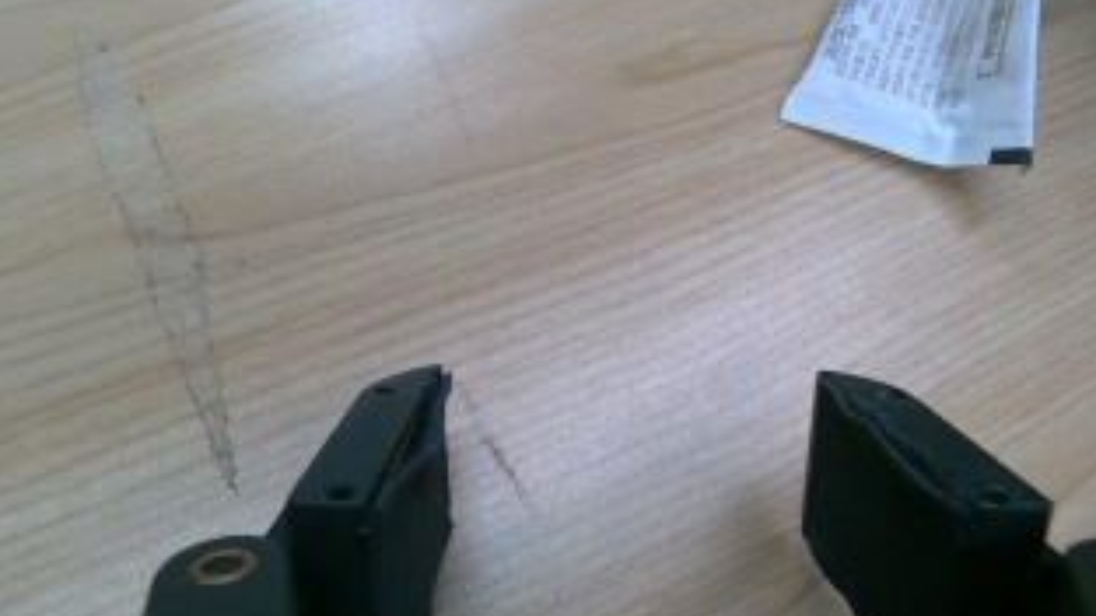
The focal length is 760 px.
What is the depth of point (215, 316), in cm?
12.0
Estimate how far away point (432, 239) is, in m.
0.129
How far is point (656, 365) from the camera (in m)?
0.124
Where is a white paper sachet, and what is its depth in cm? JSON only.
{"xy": [915, 85], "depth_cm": 14.6}
